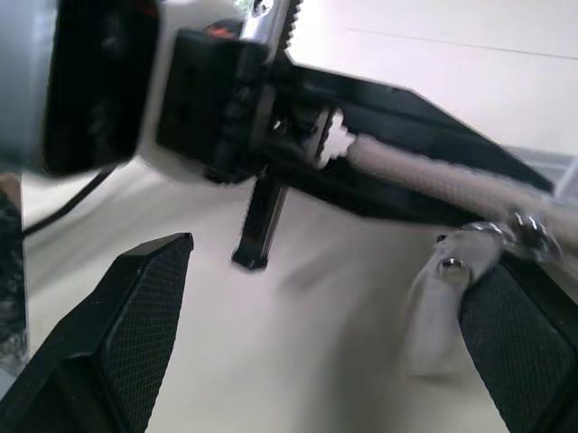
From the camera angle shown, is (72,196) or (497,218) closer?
(497,218)

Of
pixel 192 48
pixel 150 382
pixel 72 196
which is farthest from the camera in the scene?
pixel 72 196

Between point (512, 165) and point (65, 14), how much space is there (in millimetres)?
98

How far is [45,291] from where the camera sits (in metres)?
0.194

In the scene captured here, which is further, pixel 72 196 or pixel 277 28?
pixel 72 196

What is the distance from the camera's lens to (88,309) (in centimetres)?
6.2

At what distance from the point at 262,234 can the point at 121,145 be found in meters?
0.053

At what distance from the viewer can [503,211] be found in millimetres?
77

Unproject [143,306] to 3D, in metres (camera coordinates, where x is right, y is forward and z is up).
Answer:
(-0.027, 0.067, -0.017)

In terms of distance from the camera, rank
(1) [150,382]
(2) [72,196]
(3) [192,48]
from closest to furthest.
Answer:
(1) [150,382] → (3) [192,48] → (2) [72,196]

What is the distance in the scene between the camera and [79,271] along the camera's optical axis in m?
0.197

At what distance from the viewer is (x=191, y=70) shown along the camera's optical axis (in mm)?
98

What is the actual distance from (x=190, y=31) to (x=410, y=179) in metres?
0.072

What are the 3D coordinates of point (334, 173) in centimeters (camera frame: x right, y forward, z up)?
(1.3, 9.5, 1.1)

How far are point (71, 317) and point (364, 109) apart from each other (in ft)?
0.265

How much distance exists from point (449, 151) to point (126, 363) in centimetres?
8.2

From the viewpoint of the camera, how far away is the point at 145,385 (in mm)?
68

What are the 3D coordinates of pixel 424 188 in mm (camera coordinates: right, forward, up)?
(32, 82, 6)

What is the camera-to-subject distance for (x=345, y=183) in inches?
3.63

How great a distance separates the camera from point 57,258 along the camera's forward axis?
209mm

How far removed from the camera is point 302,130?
0.376ft

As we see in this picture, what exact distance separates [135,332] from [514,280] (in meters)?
0.073
